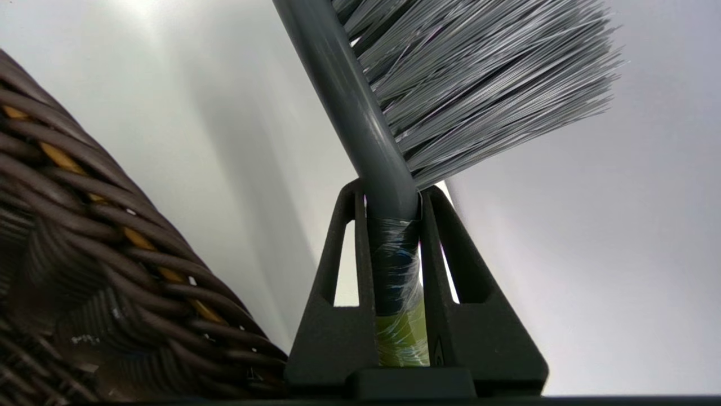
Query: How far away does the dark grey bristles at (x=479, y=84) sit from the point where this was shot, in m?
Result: 0.107 meters
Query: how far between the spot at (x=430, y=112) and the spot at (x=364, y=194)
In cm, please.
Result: 3.2 centimeters
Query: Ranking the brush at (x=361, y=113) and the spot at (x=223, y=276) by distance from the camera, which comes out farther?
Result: The spot at (x=223, y=276)
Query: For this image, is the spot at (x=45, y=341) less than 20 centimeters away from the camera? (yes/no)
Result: Yes
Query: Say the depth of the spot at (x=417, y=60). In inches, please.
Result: 4.1 inches
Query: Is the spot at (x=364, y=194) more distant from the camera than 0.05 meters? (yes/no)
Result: Yes
